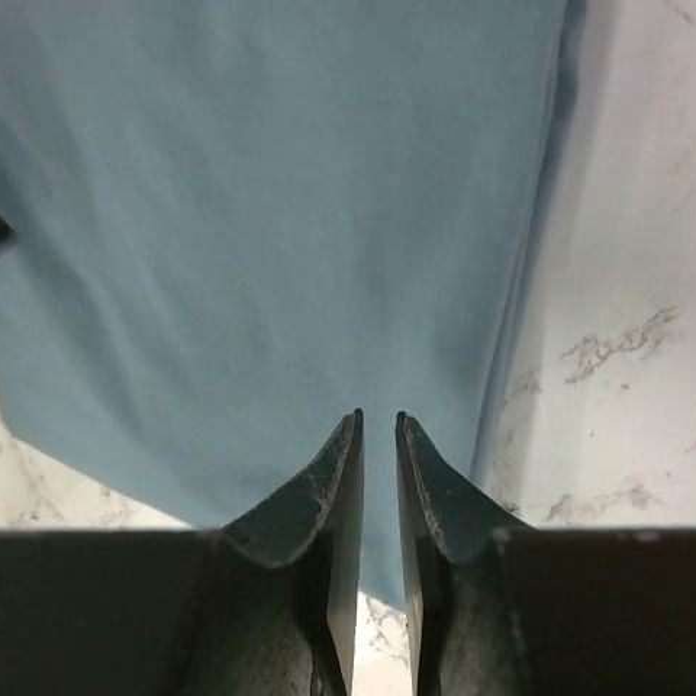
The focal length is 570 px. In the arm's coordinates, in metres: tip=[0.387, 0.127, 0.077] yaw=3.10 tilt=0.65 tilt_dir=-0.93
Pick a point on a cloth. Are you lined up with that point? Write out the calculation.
Cloth: at (270, 203)
Where the gripper would land if it went straight down: (431, 374)
Gap right in the image ≈ -0.060 m
Gap up in the image ≈ 0.051 m
Image right, in the arm's axes = (cos(yaw), sin(yaw)) = (cos(3.10), sin(3.10)) = (-0.999, 0.042)
Image up, in the arm's axes = (-sin(yaw), cos(yaw)) = (-0.042, -0.999)
Move = gap right × image right + gap up × image up = -0.060 × (-0.999, 0.042) + 0.051 × (-0.042, -0.999) = (0.058, -0.053) m
Target = tip + move = (0.387, 0.127) + (0.058, -0.053) = (0.445, 0.074) m
Length of the move = √(0.058² + (-0.053)²) = 0.079 m
Lined up (within 0.02 m)? 0.079 ≥ 0.02, so no
